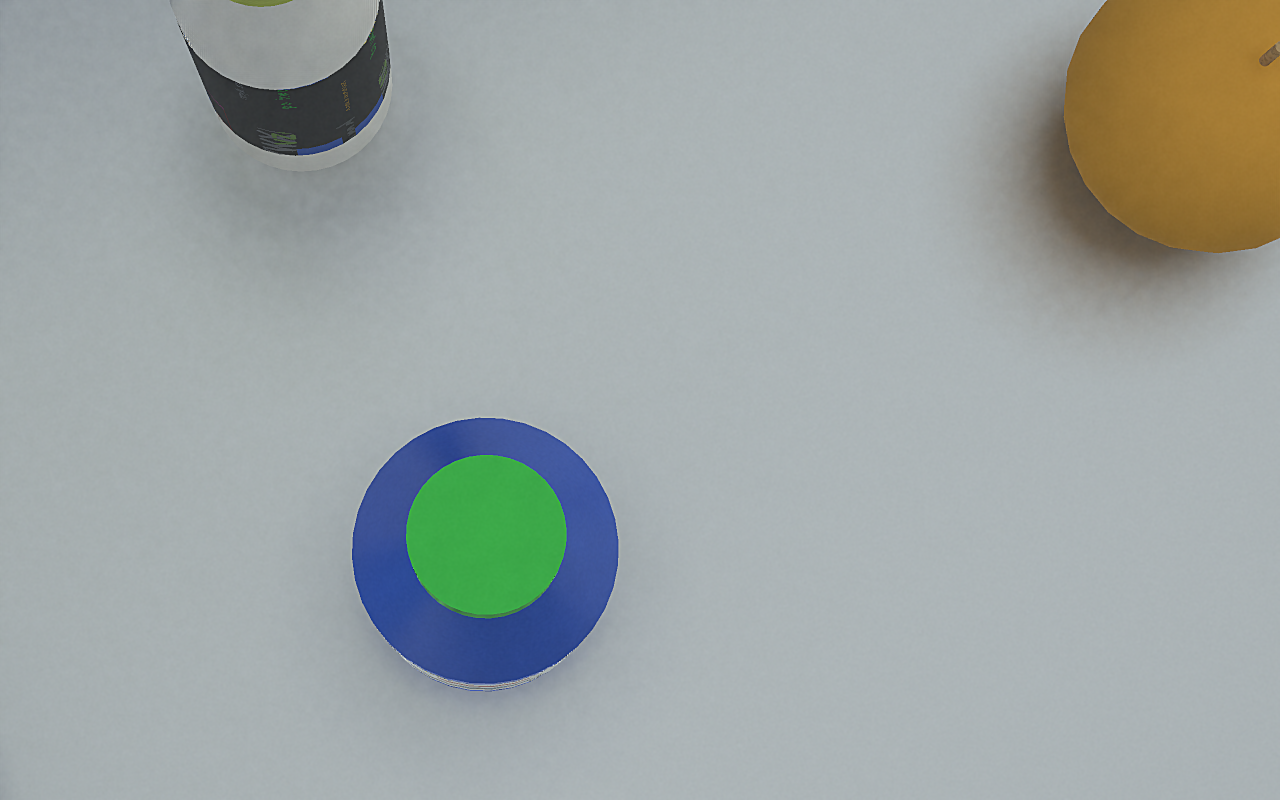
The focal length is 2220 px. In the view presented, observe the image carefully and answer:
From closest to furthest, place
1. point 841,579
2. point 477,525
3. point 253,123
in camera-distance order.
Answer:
point 477,525 → point 253,123 → point 841,579

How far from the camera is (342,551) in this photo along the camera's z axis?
1.708 ft

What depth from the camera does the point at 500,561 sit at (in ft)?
1.358

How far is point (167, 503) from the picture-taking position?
1.704ft

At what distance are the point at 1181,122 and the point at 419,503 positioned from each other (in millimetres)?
195

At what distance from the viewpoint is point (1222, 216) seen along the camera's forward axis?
19.64 inches

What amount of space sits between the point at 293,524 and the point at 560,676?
72 mm

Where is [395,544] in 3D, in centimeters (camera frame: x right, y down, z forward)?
(-4.8, 2.8, 43.2)

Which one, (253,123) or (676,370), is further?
(676,370)

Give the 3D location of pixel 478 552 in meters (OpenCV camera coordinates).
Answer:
(-0.030, 0.028, 0.414)

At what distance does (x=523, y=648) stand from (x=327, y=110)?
13.3 centimetres

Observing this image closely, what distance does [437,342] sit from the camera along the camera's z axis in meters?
0.530

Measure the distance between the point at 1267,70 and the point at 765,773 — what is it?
0.643ft

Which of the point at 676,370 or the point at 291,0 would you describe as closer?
the point at 291,0

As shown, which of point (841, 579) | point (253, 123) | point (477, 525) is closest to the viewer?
point (477, 525)

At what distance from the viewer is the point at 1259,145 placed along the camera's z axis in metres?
0.488

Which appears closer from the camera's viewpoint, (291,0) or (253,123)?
(291,0)

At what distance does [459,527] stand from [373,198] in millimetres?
143

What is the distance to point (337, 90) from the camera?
48.0 centimetres

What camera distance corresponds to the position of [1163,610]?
53.3 cm

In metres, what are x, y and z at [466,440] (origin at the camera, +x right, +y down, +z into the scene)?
(-0.035, 0.008, 0.442)

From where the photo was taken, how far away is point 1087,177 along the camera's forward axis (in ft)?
1.697

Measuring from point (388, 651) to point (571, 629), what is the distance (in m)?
0.090
